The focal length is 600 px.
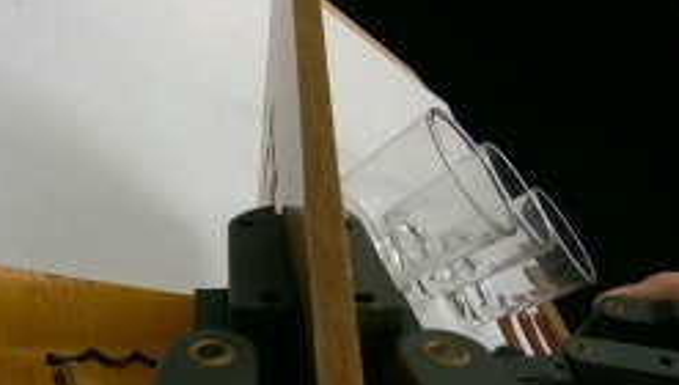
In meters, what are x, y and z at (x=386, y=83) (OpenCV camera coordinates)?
(0.044, -0.109, 0.624)

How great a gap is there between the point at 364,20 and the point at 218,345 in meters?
1.76

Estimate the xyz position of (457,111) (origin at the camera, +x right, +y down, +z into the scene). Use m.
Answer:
(0.291, -0.205, 1.595)

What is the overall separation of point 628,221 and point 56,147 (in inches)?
52.54

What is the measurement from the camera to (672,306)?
0.21 metres

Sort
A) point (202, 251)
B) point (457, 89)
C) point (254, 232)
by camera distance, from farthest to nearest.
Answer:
point (457, 89)
point (202, 251)
point (254, 232)

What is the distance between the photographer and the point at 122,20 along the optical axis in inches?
11.18

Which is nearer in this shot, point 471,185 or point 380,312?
point 380,312

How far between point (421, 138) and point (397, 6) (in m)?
1.53

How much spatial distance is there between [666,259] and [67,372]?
135.0 cm

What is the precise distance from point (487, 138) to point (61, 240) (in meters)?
1.44

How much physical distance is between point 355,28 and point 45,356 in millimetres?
636

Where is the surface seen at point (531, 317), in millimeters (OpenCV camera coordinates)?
(172, 115, 575)

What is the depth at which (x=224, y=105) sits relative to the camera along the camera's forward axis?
32.3 centimetres

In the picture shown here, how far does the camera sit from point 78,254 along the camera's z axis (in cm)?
18.6

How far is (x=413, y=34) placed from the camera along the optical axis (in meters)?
1.70

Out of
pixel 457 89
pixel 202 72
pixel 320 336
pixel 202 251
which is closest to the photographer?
pixel 320 336

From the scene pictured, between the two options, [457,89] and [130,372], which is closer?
[130,372]

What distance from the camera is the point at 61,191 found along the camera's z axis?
194 mm

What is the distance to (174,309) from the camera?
199 millimetres

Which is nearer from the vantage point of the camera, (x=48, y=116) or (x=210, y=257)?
(x=48, y=116)

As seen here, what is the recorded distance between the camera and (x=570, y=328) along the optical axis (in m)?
1.36

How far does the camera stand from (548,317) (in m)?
0.60
